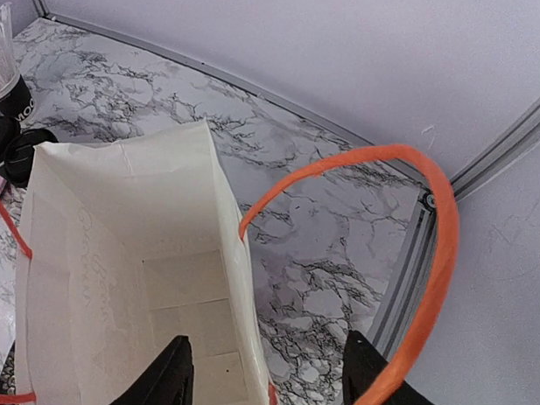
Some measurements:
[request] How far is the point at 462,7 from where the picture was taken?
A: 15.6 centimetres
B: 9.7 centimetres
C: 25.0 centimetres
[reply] C
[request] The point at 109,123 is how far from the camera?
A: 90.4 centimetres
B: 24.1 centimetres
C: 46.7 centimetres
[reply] C
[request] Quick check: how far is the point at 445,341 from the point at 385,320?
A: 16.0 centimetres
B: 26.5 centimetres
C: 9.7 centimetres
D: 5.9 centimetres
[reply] C
